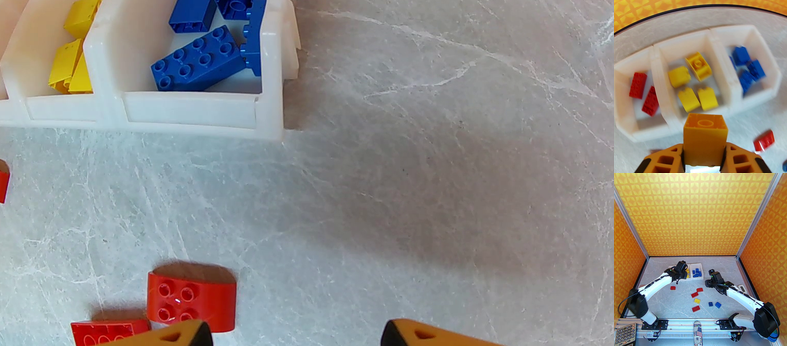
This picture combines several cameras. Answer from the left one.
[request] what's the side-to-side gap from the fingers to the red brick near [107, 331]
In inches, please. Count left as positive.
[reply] +5.0
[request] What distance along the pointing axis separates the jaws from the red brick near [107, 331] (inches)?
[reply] 2.2
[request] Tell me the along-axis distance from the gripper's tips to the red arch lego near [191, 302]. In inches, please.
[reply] 2.8
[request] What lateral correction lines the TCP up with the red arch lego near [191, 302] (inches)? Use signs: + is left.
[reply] +2.4
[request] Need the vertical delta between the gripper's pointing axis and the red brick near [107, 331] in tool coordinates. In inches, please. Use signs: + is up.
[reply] -4.3
